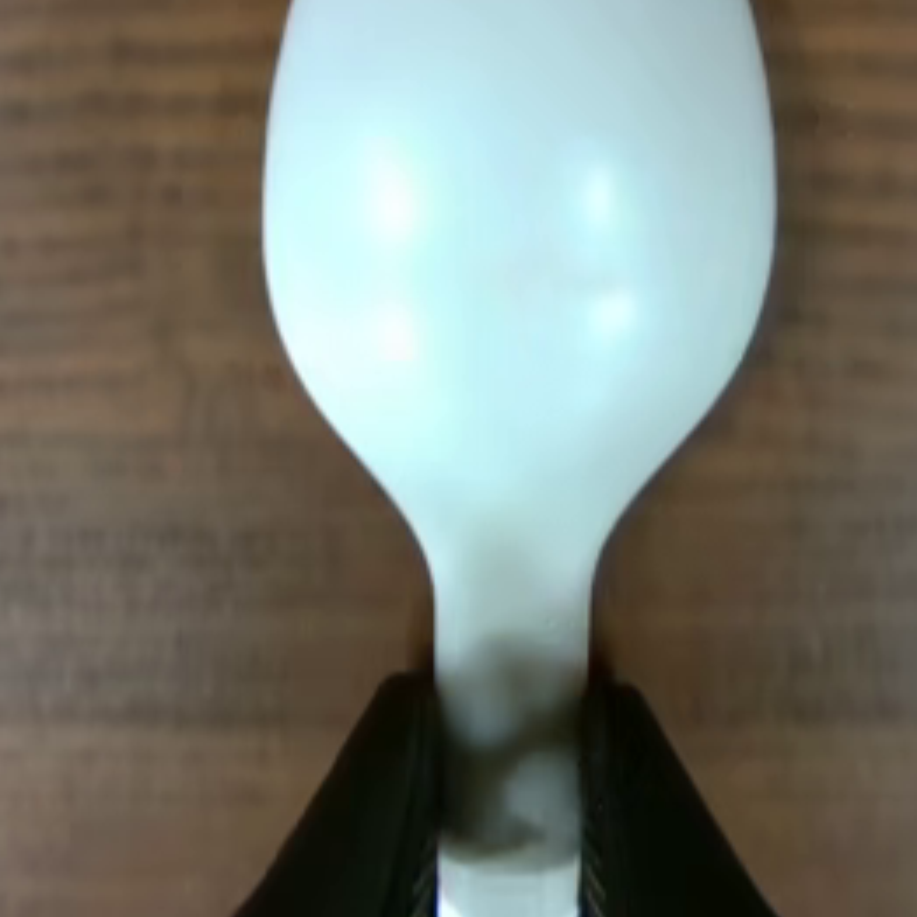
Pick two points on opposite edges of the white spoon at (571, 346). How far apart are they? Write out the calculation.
Actual span ≈ 3.2 cm
Opposite edges: (288, 346), (743, 346)
Span in pixels = 743 - 288 = 455 px
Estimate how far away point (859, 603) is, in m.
0.094
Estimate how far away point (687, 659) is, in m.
0.096
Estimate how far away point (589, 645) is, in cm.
9.6
